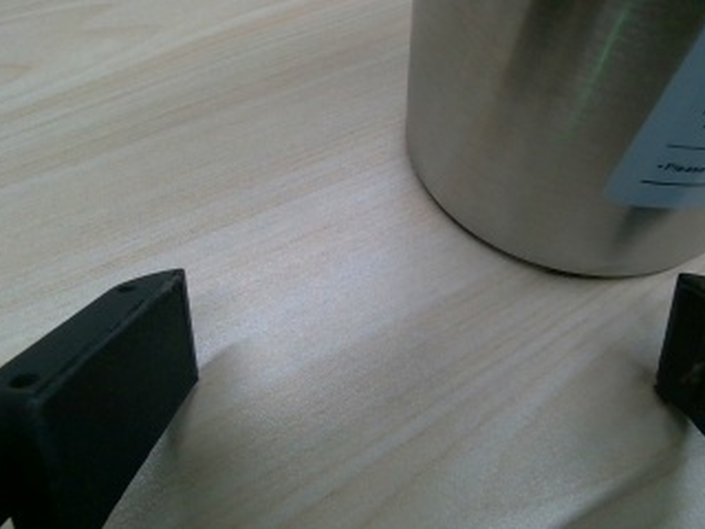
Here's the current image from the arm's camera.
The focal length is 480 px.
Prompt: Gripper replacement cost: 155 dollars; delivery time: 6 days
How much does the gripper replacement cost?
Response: The gripper replacement costs 155 dollars.

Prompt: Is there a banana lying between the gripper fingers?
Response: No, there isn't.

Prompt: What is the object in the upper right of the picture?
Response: A metal cylindrical container

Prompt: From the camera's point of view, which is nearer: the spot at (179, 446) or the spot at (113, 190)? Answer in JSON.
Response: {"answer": "spot at (179, 446)"}

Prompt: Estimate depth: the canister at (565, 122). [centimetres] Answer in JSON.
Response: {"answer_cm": 7.5}

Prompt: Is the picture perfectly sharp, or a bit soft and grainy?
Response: A bit soft and grainy

